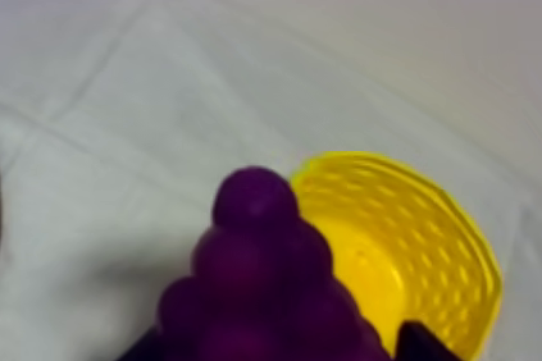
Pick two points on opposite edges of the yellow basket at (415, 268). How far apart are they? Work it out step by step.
Physical size ≈ 18.0 cm
Edge pixels: (338, 153), (478, 355)
Size in pixels = √((478 - 338)² + (355 - 153)²) = 246 px
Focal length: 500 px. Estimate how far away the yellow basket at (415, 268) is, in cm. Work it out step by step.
Depth = focal length × physical size / size in pixels = 500 × 18.0 / 246 = 36.6 cm
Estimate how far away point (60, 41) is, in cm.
41.1
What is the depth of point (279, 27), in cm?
47.1
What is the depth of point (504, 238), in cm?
48.0
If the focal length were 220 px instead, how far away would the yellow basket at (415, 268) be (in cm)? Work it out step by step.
Depth = focal length × physical size / size in pixels = 220 × 18.0 / 246 = 16.1 cm
